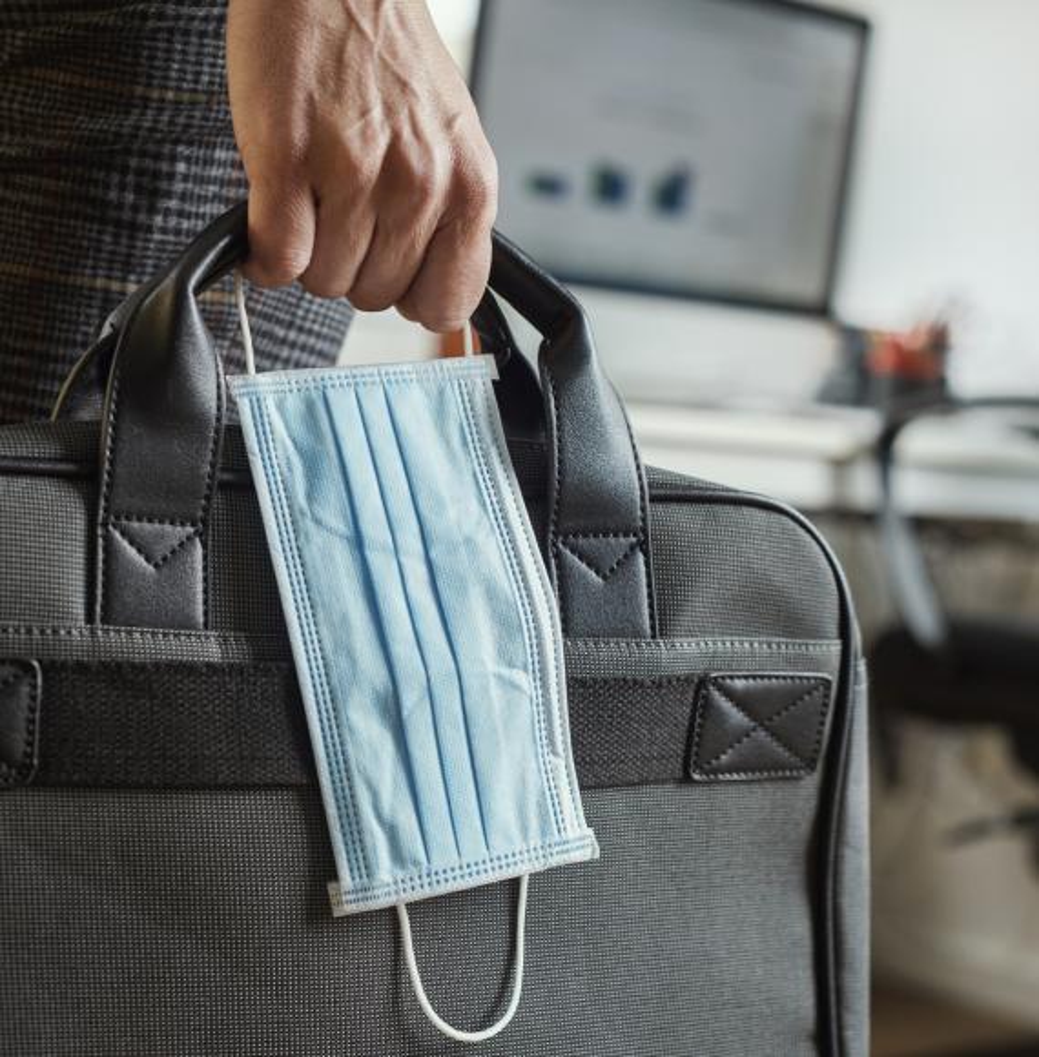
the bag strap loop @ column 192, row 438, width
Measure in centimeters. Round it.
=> 17 cm.
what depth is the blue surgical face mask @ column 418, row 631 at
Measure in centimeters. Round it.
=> 73 cm.
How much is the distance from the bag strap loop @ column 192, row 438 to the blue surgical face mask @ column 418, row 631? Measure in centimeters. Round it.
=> 10 cm.
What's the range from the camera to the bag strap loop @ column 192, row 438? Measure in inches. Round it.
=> 28 in.
